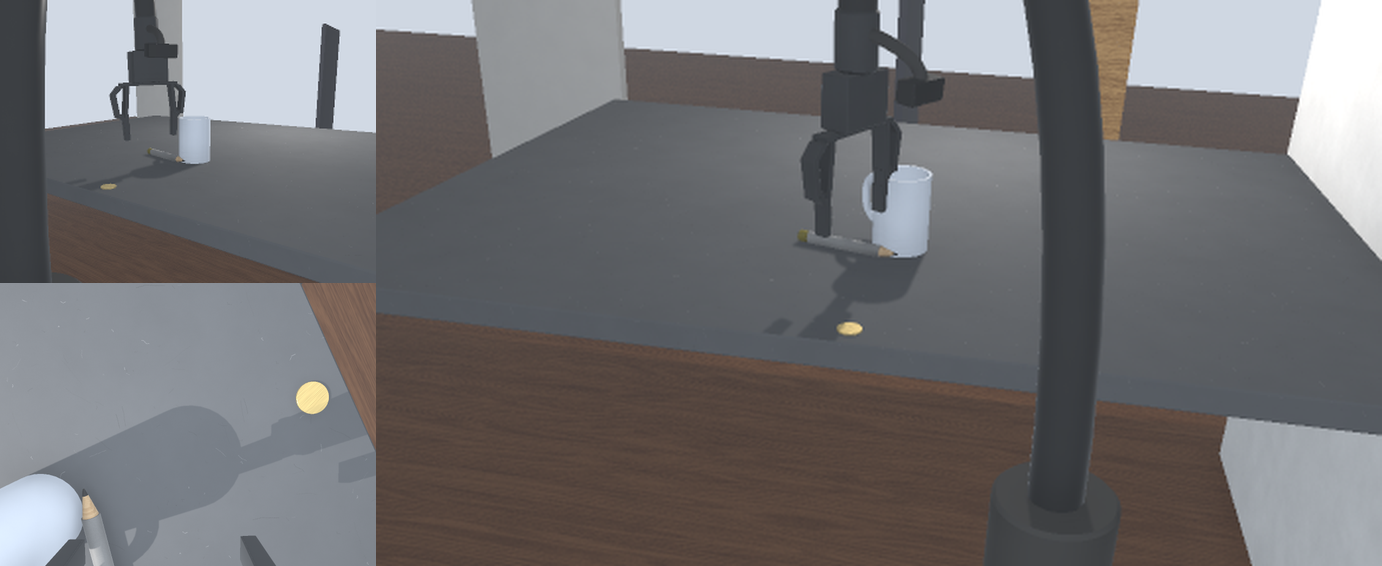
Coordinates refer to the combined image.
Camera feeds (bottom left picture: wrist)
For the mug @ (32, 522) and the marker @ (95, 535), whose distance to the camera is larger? My answer is the marker.
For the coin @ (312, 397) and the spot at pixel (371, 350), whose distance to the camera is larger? My answer is the spot at pixel (371, 350).
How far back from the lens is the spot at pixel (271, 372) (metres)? I'd say 0.206 m.
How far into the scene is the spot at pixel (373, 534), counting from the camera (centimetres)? The camera is 22.0 cm from the spot at pixel (373, 534).
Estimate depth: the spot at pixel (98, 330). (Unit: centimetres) 20.2 cm or so.
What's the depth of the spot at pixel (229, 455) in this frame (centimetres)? Looks like 21.2 cm.
